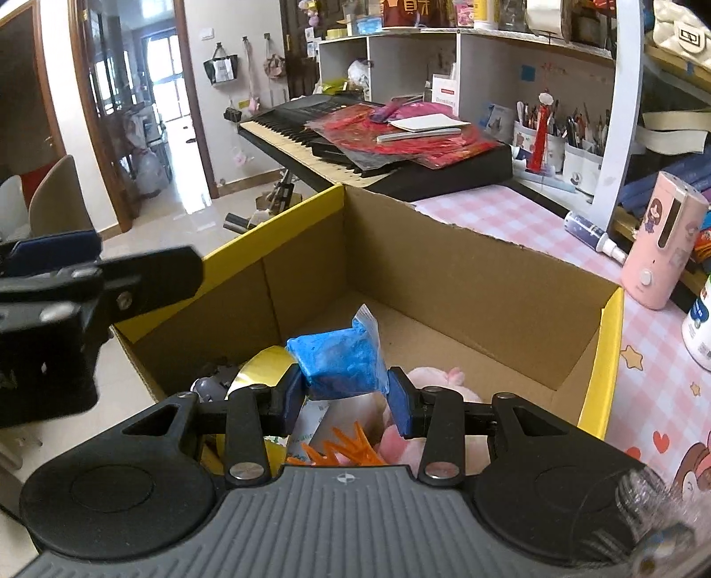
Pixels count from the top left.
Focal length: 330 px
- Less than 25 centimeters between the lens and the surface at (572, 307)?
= Yes.
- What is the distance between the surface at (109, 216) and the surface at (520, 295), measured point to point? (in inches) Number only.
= 112.6
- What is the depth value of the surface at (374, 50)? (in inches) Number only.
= 32.9
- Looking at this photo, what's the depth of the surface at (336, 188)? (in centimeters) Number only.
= 27.0
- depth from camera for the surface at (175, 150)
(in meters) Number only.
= 2.855
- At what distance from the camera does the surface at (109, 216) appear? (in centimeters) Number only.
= 214.2
